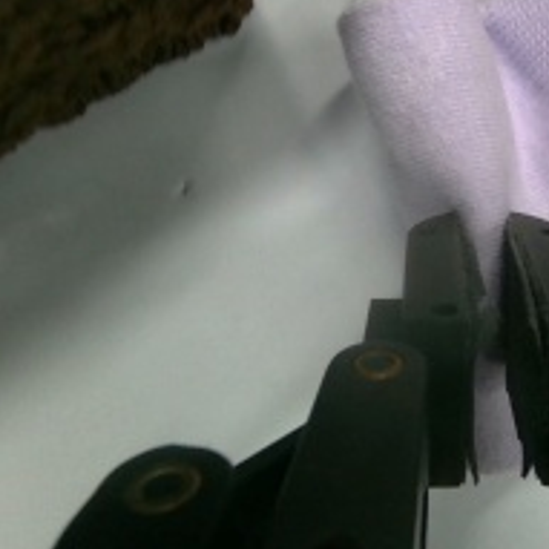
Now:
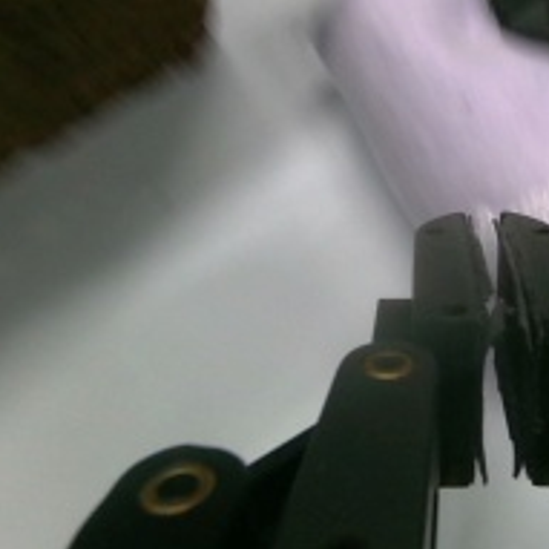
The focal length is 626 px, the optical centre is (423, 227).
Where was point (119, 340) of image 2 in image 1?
[143, 349]
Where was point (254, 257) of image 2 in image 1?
[293, 261]
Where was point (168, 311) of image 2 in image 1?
[198, 318]
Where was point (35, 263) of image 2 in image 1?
[51, 256]
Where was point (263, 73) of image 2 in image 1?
[308, 52]
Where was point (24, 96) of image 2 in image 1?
[51, 71]
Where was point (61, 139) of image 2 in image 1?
[85, 117]
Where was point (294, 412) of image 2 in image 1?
hidden
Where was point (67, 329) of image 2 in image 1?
[86, 333]
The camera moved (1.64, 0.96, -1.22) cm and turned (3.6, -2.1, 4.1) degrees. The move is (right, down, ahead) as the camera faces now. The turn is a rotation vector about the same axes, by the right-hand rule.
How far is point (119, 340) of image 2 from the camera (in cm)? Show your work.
Same point in image 1: (143, 349)
Lens distortion: small
Corrected for the turn = (143, 349) rotated by (-3.6, 2.1, -4.1) degrees = (177, 407)
Parallax in y = 407 - 340 = 67 px
Pixels from centre = 407 - 227 = 180 px
Depth = (focal length * move down - pixels from centre * move ahead) / parallax = (626 * 0.96 - 180 * (-1.22)) / 67 = (600.96 - (-219.6)) / 67 = 820.56 / 67 = 12.2 cm
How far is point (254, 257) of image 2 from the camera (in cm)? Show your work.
Same point in image 1: (293, 261)
Lens distortion: small
Corrected for the turn = (293, 261) rotated by (-3.6, 2.1, -4.1) degrees = (320, 309)
Parallax in x = 320 - 254 = 66 px
Pixels from centre = 320 - 423 = -103 px
Depth = (focal length * move right - pixels from centre * move ahead) / parallax = (626 * 1.64 - (-103) * (-1.22)) / 66 = (1026.64 - 125.66) / 66 = 900.98 / 66 = 13.7 cm
